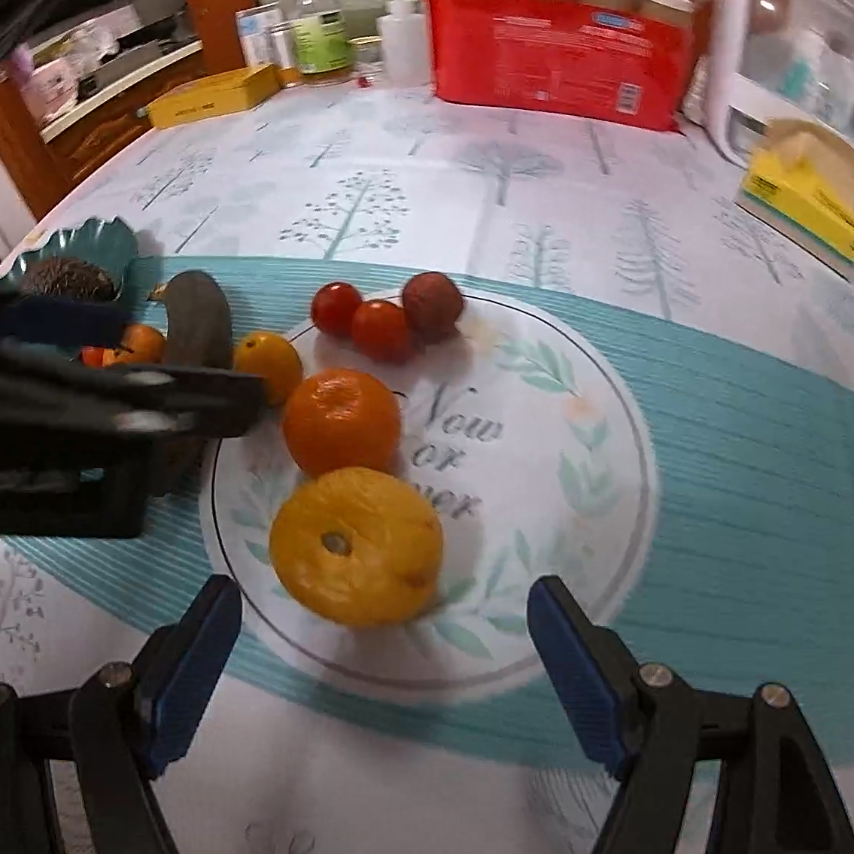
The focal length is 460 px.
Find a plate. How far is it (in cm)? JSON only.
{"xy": [526, 437], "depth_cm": 19.1}
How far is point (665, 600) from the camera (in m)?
0.150
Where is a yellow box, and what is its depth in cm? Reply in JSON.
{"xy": [233, 90], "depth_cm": 44.0}
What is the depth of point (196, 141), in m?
0.429
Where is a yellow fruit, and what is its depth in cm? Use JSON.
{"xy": [354, 539], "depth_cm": 12.8}
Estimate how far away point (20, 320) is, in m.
0.114
